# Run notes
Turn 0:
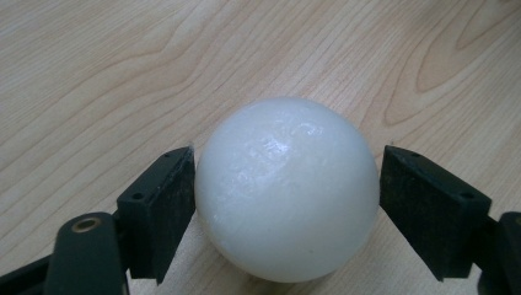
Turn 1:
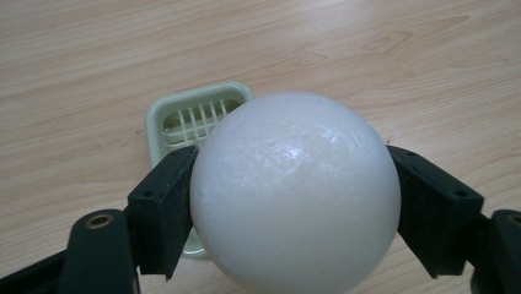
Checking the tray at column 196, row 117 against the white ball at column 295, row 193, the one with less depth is the white ball.
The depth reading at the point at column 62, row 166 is 8.5 inches.
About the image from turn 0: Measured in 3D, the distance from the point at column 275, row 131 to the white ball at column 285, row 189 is 0.7 inches.
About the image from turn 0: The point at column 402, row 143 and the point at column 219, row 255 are 4.0 inches apart.
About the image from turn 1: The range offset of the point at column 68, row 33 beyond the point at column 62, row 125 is 1.4 inches.
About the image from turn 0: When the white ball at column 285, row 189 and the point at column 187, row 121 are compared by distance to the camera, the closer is the white ball at column 285, row 189.
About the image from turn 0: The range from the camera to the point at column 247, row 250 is 3.1 inches.
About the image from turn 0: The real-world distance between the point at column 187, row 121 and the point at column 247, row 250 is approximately 3.1 inches.
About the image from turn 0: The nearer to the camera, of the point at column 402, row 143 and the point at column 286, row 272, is the point at column 286, row 272.
